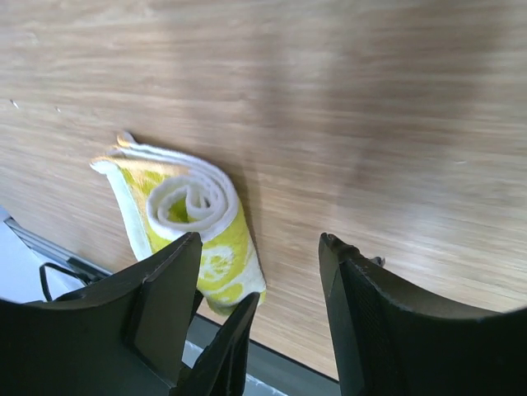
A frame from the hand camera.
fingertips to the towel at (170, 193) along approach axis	4 cm.
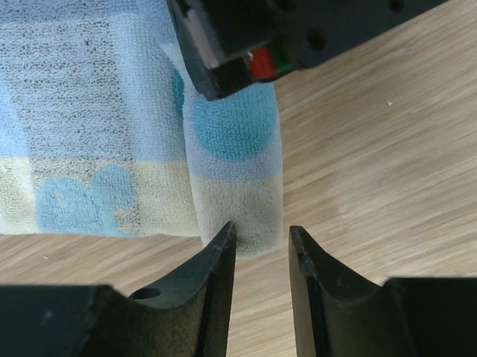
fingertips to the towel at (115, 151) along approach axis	4 cm.
